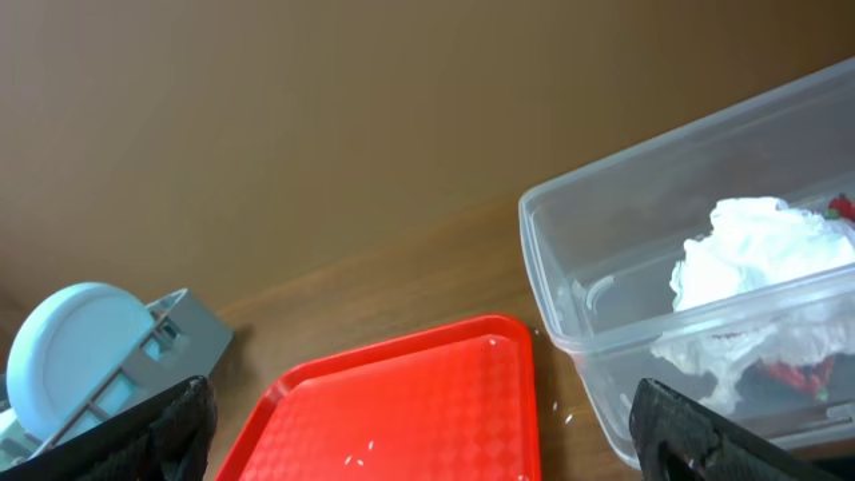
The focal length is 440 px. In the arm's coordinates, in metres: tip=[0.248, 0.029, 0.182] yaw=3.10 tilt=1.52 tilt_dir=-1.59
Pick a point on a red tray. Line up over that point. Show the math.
Red tray: pixel (410, 409)
Where the gripper would land: below the image
Gap right in the image ≈ -0.110 m
Gap up in the image ≈ 0.189 m
Image right, in the arm's axes = (cos(yaw), sin(yaw)) = (cos(3.10), sin(3.10)) = (-0.999, 0.042)
Image up, in the arm's axes = (-sin(yaw), cos(yaw)) = (-0.042, -0.999)
Move = gap right × image right + gap up × image up = -0.110 × (-0.999, 0.042) + 0.189 × (-0.042, -0.999) = (0.102, -0.193) m
Target = tip + move = (0.248, 0.029) + (0.102, -0.193) = (0.350, -0.164) m
Distance to move = √(0.102² + (-0.193)²) = 0.218 m
Lined up already (within 0.02 m)? 0.218 ≥ 0.02, so no
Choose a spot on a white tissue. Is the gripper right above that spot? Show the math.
White tissue: pixel (772, 242)
Where the gripper would land: below the image
Gap right in the image ≈ 0.167 m
Gap up in the image ≈ 0.164 m
Image right, in the arm's axes = (cos(yaw), sin(yaw)) = (cos(3.10), sin(3.10)) = (-0.999, 0.042)
Image up, in the arm's axes = (-sin(yaw), cos(yaw)) = (-0.042, -0.999)
Move = gap right × image right + gap up × image up = 0.167 × (-0.999, 0.042) + 0.164 × (-0.042, -0.999) = (-0.174, -0.157) m
Target = tip + move = (0.248, 0.029) + (-0.174, -0.157) = (0.074, -0.128) m
Distance to move = √((-0.174)² + (-0.157)²) = 0.234 m
Lined up (within 0.02 m)? 0.234 ≥ 0.02, so no
